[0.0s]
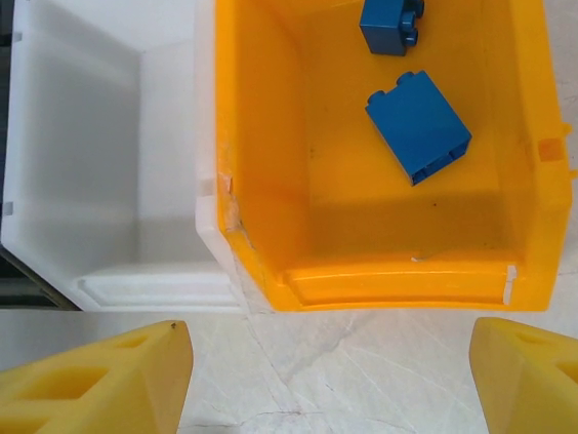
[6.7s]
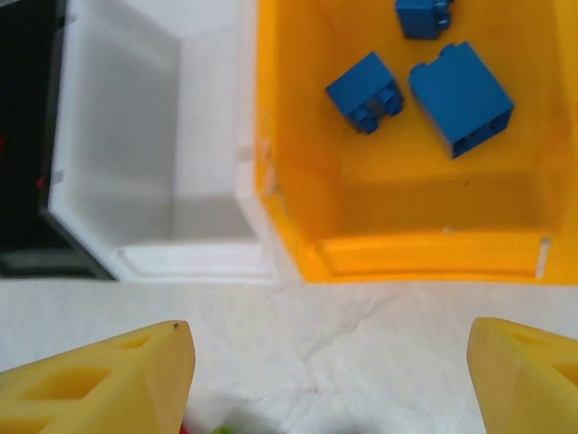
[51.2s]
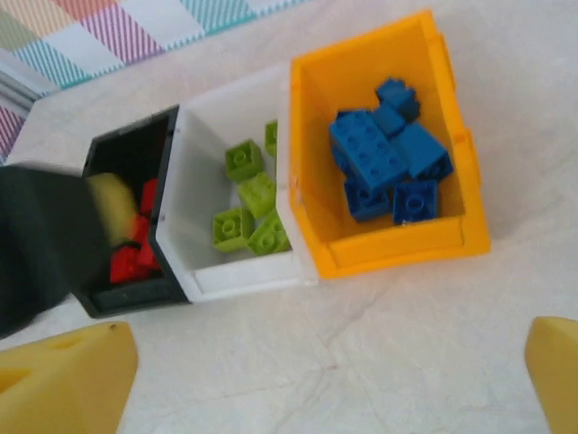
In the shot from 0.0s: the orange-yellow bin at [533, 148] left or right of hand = Right
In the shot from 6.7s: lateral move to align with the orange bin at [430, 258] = Right by 4.4 centimeters
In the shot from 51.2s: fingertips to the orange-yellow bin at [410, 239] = 18.7 centimeters
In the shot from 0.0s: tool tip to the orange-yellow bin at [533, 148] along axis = 5.0 centimeters
